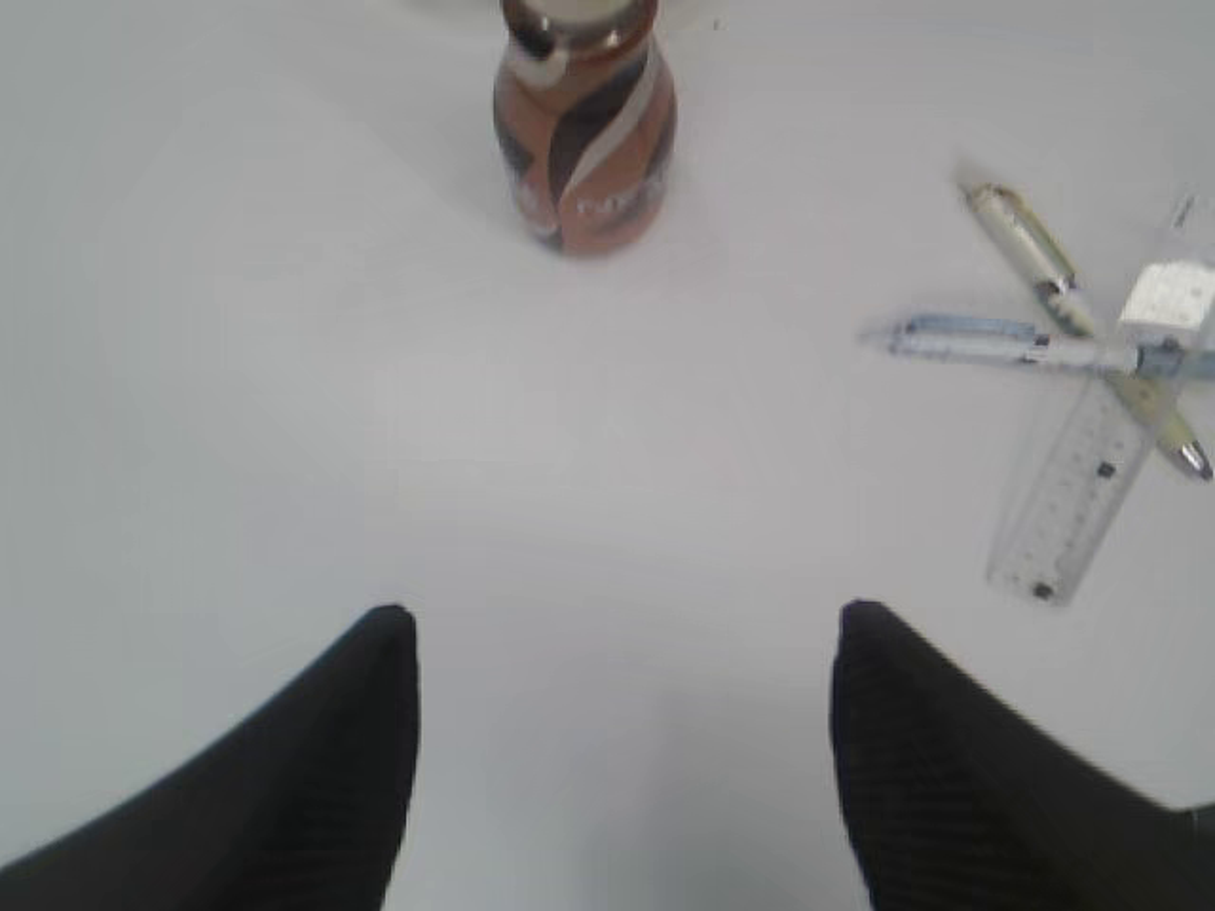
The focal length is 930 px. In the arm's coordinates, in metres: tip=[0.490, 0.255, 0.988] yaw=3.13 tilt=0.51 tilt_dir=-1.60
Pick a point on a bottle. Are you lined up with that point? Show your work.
Bottle: pixel (583, 90)
Where the gripper would land: (607, 594)
Error right in the picture ≈ -0.010 m
Error up in the picture ≈ 0.131 m
Picture right, in the arm's axes = (cos(yaw), sin(yaw)) = (cos(3.13), sin(3.13)) = (-1.000, 0.012)
Picture up, in the arm's axes = (-sin(yaw), cos(yaw)) = (-0.012, -1.000)
Move = error right × picture right + error up × picture up = -0.010 × (-1.000, 0.012) + 0.131 × (-0.012, -1.000) = (0.008, -0.131) m
Target = tip + move = (0.490, 0.255) + (0.008, -0.131) = (0.498, 0.124) m
Length of the move = √(0.008² + (-0.131)²) = 0.131 m
Lined up (within 0.02 m)? 0.131 ≥ 0.02, so no
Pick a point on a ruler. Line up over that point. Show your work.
Ruler: pixel (1103, 446)
Where the gripper would land: (607, 594)
Error right in the picture ≈ 0.179 m
Error up in the picture ≈ 0.056 m
Picture right, in the arm's axes = (cos(yaw), sin(yaw)) = (cos(3.13), sin(3.13)) = (-1.000, 0.012)
Picture up, in the arm's axes = (-sin(yaw), cos(yaw)) = (-0.012, -1.000)
Move = error right × picture right + error up × picture up = 0.179 × (-1.000, 0.012) + 0.056 × (-0.012, -1.000) = (-0.180, -0.054) m
Target = tip + move = (0.490, 0.255) + (-0.180, -0.054) = (0.310, 0.201) m
Length of the move = √((-0.180)² + (-0.054)²) = 0.188 m
Already lined up (within 0.02 m)? 0.188 ≥ 0.02, so no
